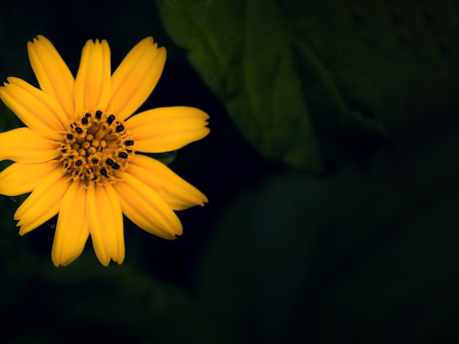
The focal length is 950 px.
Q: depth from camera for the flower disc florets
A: The z-distance from the camera to the flower disc florets is 10.6 cm.
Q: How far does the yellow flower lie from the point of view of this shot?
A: From the look of it, the yellow flower is 10.5 cm from the camera.
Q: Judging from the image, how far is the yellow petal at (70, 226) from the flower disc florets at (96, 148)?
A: In the real scene, the yellow petal at (70, 226) and the flower disc florets at (96, 148) are separated by 1.1 cm, point to point.
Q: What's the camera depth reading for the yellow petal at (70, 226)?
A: From where the picture was taken, the yellow petal at (70, 226) is about 10.0 cm away.
